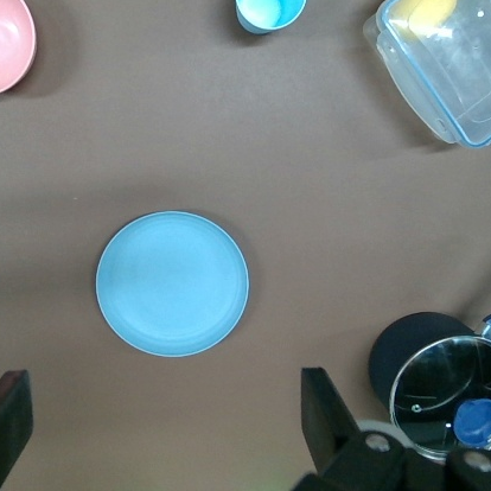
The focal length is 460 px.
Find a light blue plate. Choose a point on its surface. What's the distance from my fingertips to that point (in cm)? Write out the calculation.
Where the fingertips would meet: at (168, 375), depth ≈ 16.4 cm
Light blue plate: at (172, 284), depth ≈ 62.3 cm
Ahead = object depth - fingertip depth = 62.3 - 16.4 = 45.9 cm
Right of the fingertips ≈ -2.5 cm
Down from the fingertips ≈ 4.3 cm
Distance = √(ahead² + right² + down²) = √(45.9² + (-2.5)² + 4.3²) = 46.2 cm
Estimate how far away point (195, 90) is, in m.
0.580
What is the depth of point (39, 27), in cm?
56.4
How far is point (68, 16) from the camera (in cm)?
56.2
